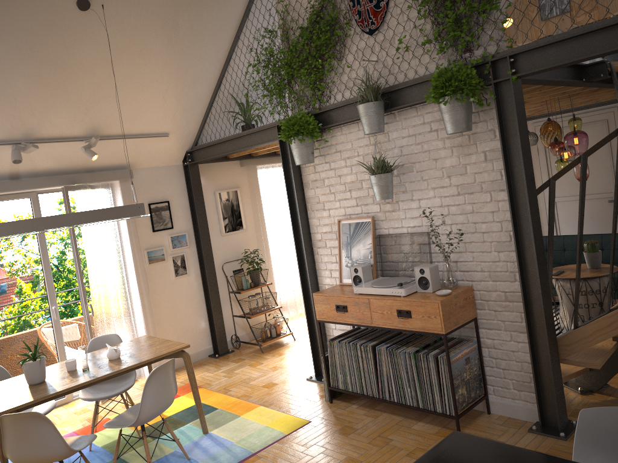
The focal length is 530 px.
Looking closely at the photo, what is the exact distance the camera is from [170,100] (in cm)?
563

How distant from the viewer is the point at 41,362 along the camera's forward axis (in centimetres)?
385

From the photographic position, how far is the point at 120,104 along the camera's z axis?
17.4ft

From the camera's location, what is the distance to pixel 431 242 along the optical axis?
3.98 meters

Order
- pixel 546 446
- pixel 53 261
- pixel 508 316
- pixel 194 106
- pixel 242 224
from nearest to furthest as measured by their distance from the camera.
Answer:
pixel 546 446 → pixel 508 316 → pixel 194 106 → pixel 242 224 → pixel 53 261

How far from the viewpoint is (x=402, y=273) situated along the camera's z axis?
435 cm

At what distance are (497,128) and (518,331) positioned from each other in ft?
4.64

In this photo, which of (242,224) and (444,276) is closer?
(444,276)

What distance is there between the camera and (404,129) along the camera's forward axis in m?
4.18

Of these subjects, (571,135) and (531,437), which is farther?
(571,135)

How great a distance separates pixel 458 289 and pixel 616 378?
5.16 ft

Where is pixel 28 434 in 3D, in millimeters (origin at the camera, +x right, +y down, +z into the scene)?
(-1662, 1339, 3163)

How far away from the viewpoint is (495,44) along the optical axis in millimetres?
3545

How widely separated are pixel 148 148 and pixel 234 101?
1115 millimetres

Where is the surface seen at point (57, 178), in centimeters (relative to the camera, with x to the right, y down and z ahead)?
(-255, -31, 543)

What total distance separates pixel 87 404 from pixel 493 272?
14.0ft

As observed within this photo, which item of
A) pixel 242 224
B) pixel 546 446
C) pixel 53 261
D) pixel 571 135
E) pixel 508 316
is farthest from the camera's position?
pixel 53 261

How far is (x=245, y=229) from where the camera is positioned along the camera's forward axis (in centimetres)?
704

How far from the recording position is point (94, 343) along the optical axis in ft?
15.6

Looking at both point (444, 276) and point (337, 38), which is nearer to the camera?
point (444, 276)

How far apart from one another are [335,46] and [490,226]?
2.00 meters

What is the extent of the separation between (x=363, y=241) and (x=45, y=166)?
129 inches

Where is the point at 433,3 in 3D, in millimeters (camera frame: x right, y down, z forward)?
(897, -1480, 3848)
